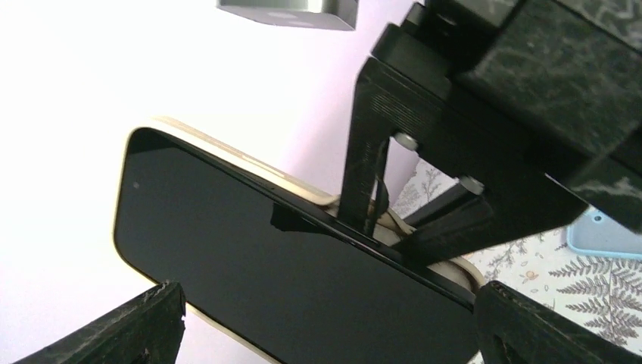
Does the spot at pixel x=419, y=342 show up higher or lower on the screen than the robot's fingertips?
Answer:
lower
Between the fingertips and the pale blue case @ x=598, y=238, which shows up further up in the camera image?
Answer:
the pale blue case @ x=598, y=238
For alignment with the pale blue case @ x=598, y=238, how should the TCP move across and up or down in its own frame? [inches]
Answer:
right: 11.4 / down: 5.1
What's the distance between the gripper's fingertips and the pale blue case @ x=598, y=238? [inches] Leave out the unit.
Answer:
15.1
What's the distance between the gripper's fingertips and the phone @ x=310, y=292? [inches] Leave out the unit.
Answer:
1.2
